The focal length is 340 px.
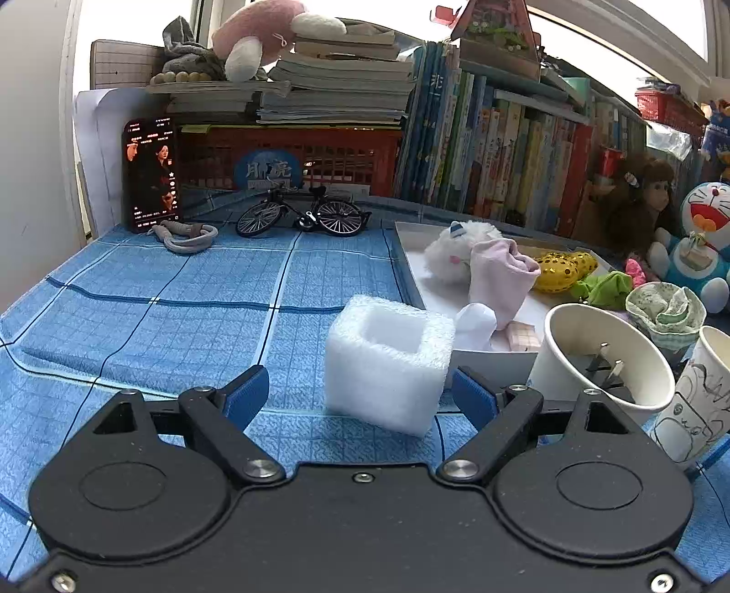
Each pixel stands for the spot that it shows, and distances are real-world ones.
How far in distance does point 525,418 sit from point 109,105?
0.526 metres

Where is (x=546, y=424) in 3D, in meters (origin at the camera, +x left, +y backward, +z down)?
(-0.054, -0.084, 0.040)

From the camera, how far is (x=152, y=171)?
393 millimetres

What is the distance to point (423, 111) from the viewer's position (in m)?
0.466

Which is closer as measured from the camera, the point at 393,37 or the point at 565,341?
the point at 565,341

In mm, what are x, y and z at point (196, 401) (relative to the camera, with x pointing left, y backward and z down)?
(48, -85, 32)

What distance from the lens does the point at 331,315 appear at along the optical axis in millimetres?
276

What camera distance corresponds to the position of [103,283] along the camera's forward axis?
10.50 inches

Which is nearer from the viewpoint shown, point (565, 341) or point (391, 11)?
point (565, 341)

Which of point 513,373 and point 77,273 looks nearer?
point 513,373

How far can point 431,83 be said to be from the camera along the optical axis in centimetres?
44.3

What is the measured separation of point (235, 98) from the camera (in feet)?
1.392

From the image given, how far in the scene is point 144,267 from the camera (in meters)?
0.304

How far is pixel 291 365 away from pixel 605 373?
18.7 centimetres

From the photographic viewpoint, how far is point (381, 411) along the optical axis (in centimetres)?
16.7

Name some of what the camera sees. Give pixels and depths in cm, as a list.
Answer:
- blue checked cloth (183,319): 24.4 cm
- shallow white tray (493,361): 20.3 cm
- paper cup (602,361): 13.4 cm

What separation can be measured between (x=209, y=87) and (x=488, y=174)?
0.468 meters

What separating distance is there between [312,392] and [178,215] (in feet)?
1.183
